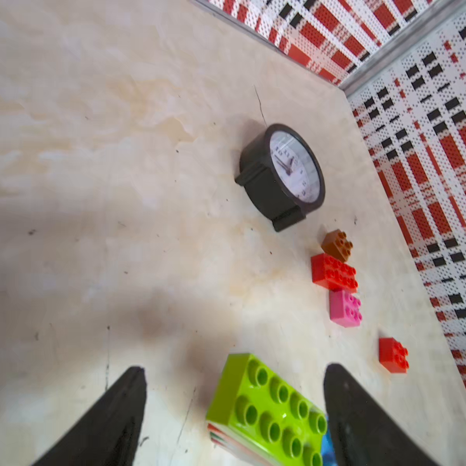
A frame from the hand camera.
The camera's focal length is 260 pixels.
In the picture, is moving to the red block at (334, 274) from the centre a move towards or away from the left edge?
away from

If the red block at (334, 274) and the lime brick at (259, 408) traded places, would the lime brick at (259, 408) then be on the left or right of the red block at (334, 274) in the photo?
right

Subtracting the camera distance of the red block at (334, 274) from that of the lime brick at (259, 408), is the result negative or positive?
negative

